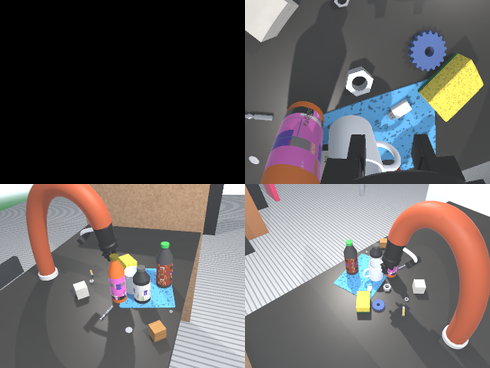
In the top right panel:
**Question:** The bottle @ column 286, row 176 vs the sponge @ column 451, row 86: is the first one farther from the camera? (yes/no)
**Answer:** no

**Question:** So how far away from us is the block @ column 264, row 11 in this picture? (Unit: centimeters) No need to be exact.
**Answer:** Close to 13 cm.

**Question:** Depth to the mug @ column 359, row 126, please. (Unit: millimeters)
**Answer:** Roughly 225 mm from the viewpoint.

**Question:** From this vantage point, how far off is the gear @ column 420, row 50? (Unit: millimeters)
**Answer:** Around 210 mm.

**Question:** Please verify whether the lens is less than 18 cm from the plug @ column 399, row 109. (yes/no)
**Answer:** no

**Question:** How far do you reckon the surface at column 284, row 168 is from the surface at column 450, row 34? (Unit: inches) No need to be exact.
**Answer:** Around 10 in.

